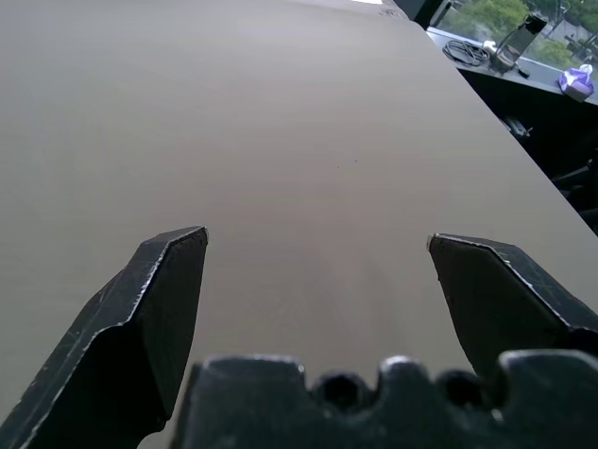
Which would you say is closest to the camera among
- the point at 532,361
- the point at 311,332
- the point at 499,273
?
the point at 532,361

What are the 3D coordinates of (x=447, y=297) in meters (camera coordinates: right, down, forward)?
(0.037, 0.018, 0.094)

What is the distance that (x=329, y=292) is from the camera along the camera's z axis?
0.15m

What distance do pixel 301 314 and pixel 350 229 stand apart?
55mm

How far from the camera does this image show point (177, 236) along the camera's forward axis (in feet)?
0.27

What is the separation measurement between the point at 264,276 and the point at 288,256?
0.02 metres

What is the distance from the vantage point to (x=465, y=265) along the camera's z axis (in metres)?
0.08

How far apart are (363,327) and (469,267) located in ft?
0.22

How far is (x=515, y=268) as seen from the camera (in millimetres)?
71

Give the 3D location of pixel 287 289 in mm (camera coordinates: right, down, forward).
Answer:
(-4, 24, 139)

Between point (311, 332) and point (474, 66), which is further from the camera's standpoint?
point (474, 66)

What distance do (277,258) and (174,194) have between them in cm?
5.1

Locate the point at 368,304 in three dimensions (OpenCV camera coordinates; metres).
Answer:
(0.028, 0.032, 0.148)

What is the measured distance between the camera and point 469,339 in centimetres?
8.5

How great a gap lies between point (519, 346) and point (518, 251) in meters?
0.02

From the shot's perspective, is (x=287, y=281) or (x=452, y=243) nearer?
(x=452, y=243)

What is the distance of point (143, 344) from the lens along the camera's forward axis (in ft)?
0.20

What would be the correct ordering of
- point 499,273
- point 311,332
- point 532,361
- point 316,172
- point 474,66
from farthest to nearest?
point 474,66 > point 316,172 > point 311,332 > point 499,273 > point 532,361

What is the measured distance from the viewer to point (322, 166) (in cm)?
20.0

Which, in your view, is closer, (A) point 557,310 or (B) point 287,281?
(A) point 557,310

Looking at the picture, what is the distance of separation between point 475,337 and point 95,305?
76mm

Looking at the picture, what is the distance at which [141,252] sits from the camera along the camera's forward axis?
0.07 m

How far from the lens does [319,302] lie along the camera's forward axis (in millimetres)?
141
